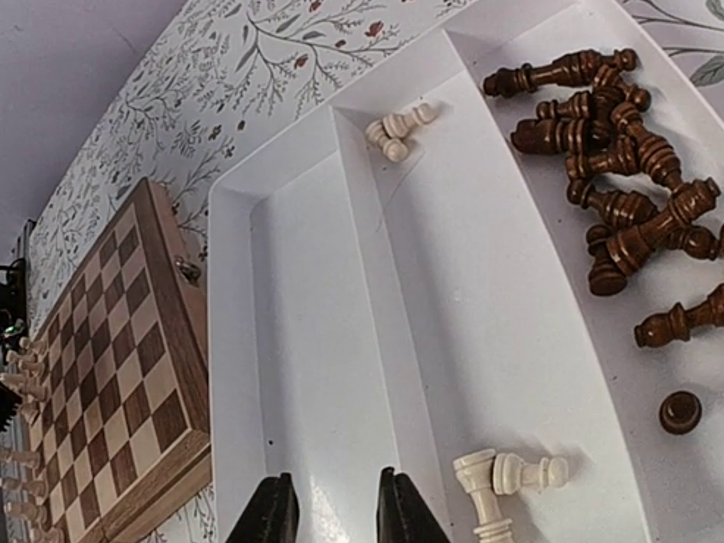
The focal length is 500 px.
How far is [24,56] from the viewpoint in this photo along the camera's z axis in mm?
622

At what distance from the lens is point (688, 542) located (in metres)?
0.132

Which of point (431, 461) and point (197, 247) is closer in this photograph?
point (431, 461)

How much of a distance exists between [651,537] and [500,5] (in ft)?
0.831

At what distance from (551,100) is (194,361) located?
0.244m

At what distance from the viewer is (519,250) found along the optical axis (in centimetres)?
21.6

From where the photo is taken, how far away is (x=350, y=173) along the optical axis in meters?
0.259

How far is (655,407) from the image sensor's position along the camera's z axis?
0.159 metres

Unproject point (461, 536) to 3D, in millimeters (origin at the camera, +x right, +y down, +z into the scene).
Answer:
(42, 108, 183)

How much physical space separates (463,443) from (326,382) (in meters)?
0.083

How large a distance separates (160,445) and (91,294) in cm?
20.3

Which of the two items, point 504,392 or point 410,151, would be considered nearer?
point 504,392

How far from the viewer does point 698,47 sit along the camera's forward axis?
189mm

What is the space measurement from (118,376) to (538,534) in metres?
0.299

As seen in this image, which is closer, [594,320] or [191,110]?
[594,320]

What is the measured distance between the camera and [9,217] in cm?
75.4

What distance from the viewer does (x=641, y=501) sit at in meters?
0.137

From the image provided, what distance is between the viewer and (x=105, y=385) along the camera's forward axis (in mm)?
342

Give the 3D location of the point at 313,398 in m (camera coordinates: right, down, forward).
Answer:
(-0.025, 0.066, 0.254)

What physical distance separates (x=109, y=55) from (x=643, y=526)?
2.900ft

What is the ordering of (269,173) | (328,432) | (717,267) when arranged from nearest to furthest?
(717,267), (328,432), (269,173)

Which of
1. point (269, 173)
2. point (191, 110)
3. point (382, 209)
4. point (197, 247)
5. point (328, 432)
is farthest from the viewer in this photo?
point (191, 110)

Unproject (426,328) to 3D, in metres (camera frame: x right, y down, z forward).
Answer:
(0.030, 0.026, 0.231)
